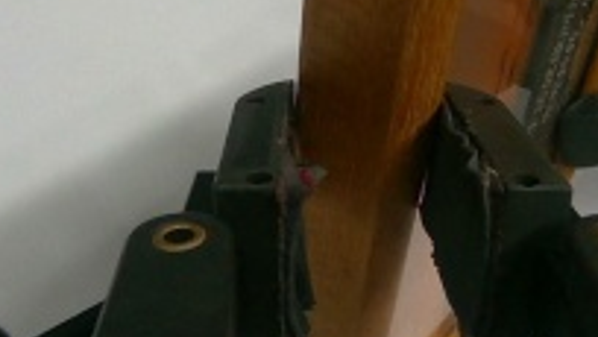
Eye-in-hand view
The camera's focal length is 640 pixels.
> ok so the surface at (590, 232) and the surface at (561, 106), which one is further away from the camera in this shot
surface at (561, 106)
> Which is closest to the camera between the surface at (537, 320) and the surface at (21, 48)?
surface at (537, 320)
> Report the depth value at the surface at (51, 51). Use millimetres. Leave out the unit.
245
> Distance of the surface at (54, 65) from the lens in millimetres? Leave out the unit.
242
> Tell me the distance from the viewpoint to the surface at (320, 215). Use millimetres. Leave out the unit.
107
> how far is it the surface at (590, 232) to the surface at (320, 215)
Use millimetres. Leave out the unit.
46
